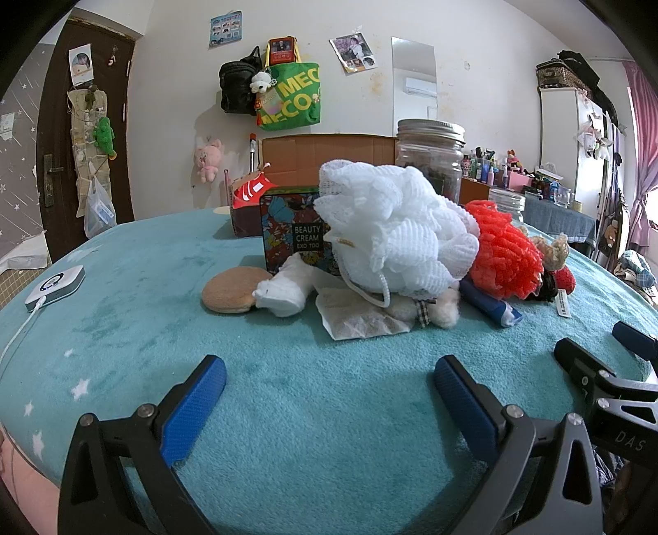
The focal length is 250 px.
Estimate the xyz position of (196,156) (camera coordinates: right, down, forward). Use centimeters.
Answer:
(-79.3, -77.2, 120.7)

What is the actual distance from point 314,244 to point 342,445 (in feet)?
0.468

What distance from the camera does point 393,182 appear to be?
0.116m

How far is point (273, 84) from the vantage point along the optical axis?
0.940m

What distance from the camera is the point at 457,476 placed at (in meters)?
0.062

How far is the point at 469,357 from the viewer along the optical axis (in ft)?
0.382

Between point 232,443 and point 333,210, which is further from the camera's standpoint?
point 333,210

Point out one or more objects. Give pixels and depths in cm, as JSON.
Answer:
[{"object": "teal fleece blanket", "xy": [309, 411], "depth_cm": 9.3}, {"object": "tan round powder puff", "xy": [230, 290], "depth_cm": 16.0}, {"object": "small cream plush toy", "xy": [435, 307], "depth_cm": 13.7}, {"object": "folded white sock", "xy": [284, 290], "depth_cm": 13.9}]

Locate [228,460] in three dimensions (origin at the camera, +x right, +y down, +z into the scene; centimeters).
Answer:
(-3.6, 6.3, 7.0)

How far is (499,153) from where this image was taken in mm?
1321

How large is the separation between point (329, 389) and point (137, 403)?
9.3 cm

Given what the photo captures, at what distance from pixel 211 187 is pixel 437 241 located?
1565mm

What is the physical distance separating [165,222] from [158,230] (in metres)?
0.071

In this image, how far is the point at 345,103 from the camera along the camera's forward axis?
3.857 feet

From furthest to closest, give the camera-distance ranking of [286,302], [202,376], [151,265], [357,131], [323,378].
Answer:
1. [357,131]
2. [151,265]
3. [286,302]
4. [323,378]
5. [202,376]

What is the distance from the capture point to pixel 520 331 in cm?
13.0

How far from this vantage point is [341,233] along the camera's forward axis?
12.6cm

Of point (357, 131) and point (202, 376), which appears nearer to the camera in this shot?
point (202, 376)
